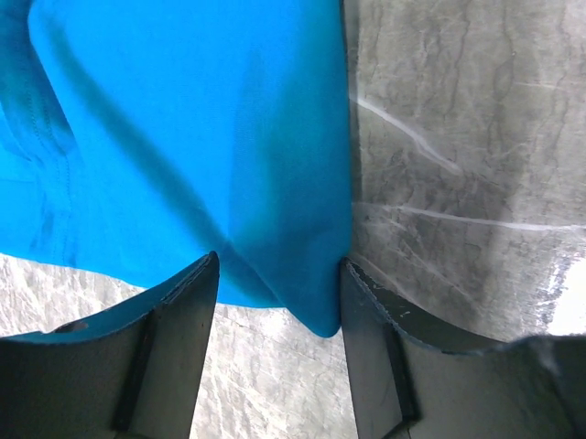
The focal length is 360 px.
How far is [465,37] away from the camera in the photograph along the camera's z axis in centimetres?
12.2

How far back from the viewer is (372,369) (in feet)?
0.29

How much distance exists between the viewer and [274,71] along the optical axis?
0.14 metres

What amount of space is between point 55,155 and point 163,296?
0.17 meters

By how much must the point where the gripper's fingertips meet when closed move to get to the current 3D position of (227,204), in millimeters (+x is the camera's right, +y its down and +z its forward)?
(-22, -25, 9)

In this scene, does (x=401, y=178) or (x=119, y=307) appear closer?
(x=119, y=307)

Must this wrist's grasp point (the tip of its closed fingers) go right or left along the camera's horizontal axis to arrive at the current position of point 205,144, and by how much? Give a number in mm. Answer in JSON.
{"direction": "left", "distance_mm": 33}

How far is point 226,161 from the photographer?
15.7 cm

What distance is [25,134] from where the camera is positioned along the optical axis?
20.5 centimetres

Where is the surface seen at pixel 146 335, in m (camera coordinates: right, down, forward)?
(-0.032, 0.025, 0.079)

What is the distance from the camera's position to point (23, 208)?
253 millimetres

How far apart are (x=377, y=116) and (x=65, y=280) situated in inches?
10.02

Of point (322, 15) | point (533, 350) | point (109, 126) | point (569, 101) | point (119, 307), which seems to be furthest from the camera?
point (109, 126)

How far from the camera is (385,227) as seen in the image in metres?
0.14

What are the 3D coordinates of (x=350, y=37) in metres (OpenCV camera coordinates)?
(0.023, -0.073, 0.142)

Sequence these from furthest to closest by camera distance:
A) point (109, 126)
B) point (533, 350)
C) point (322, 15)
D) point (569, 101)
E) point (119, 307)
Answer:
1. point (109, 126)
2. point (322, 15)
3. point (569, 101)
4. point (119, 307)
5. point (533, 350)

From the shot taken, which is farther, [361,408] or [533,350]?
[361,408]

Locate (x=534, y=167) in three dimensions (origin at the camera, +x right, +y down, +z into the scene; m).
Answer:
(0.080, -0.018, 0.117)

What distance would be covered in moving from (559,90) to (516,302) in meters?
0.07

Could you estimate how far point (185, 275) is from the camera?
118 millimetres

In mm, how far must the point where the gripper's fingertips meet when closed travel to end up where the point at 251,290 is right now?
18

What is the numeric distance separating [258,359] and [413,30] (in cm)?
16.2

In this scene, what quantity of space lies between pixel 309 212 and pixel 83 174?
153 mm

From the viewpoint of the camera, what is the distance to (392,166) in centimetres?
13.9

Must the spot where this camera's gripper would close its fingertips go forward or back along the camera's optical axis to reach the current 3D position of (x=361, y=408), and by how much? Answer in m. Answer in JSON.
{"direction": "back", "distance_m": 0.047}

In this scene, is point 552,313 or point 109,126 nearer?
point 552,313
